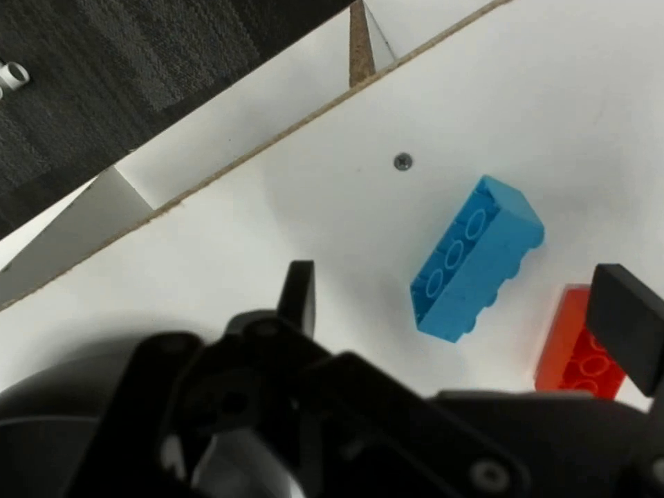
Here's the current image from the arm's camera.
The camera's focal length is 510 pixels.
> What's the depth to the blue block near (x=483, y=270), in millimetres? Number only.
195
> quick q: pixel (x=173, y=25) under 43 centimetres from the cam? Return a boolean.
False
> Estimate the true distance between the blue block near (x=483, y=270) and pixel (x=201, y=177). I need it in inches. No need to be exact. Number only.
17
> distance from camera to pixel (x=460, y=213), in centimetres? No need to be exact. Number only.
21
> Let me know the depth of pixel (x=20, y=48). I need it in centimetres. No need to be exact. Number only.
99
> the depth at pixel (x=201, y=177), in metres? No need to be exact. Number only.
0.55
